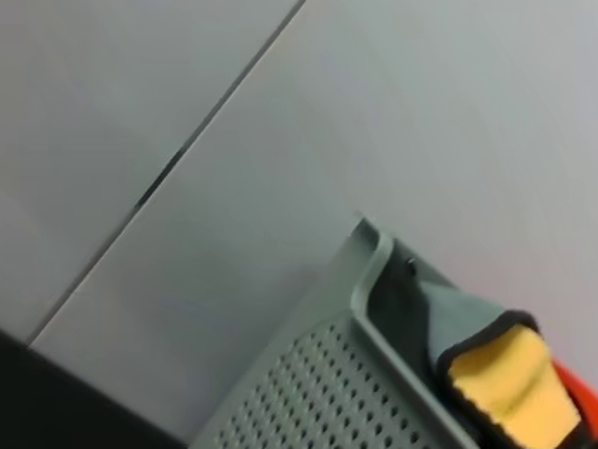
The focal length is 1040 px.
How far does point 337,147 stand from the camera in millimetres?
665

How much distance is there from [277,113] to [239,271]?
0.106 metres

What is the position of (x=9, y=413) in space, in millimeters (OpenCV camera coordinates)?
(-150, 98, 562)

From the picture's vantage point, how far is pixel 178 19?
624mm

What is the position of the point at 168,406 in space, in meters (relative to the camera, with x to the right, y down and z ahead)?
(-0.084, 0.118, 0.691)

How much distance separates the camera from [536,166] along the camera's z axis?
69.6 cm

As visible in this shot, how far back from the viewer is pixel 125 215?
0.651 m

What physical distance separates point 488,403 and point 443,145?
24.2 centimetres

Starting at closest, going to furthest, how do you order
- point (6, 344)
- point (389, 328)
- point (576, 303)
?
point (389, 328)
point (6, 344)
point (576, 303)

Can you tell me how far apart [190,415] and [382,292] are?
0.746 feet

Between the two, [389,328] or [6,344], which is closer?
[389,328]

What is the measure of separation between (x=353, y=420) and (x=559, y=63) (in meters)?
0.317

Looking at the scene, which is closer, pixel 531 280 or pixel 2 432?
pixel 2 432

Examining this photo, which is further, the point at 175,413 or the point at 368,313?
the point at 175,413

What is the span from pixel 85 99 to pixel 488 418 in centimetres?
31.4

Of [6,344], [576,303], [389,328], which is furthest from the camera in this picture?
[576,303]

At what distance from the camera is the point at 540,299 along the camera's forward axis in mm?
725

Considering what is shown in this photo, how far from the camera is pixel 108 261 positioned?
0.658 meters

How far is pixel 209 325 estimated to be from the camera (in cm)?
68.1

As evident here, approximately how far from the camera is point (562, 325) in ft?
2.409

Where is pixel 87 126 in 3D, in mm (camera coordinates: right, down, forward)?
(-125, -58, 632)

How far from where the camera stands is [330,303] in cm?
54.0

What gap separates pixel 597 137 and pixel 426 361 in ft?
0.945
